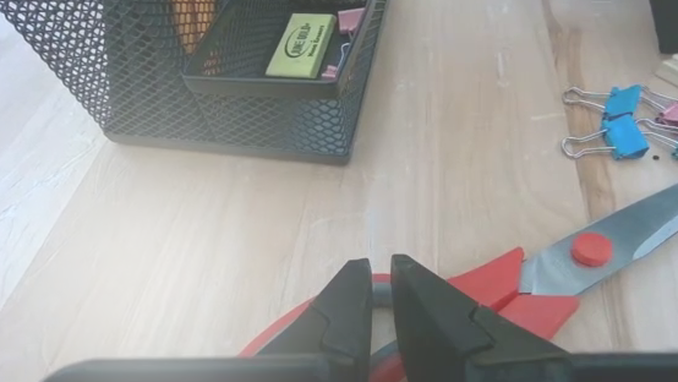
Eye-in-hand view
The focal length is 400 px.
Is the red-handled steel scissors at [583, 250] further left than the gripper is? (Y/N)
N

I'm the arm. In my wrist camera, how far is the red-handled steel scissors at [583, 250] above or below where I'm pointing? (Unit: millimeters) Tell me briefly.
Approximately 4 millimetres up.

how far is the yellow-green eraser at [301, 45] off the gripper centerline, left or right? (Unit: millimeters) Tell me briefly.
For the yellow-green eraser at [301, 45]: 29 millimetres left.

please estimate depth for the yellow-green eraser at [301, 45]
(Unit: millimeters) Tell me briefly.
The yellow-green eraser at [301, 45] sits about 186 millimetres away.

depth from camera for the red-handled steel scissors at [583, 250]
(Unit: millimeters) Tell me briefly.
Depth: 110 millimetres.

